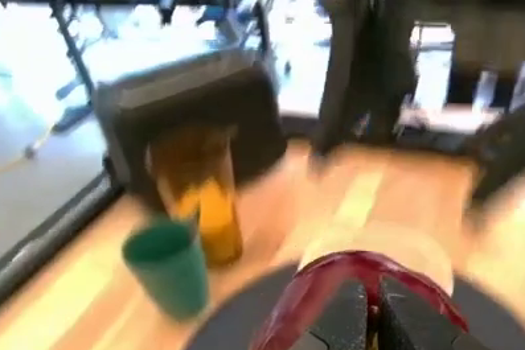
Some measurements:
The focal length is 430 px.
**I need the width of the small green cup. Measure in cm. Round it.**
7cm.

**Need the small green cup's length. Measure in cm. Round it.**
12cm.

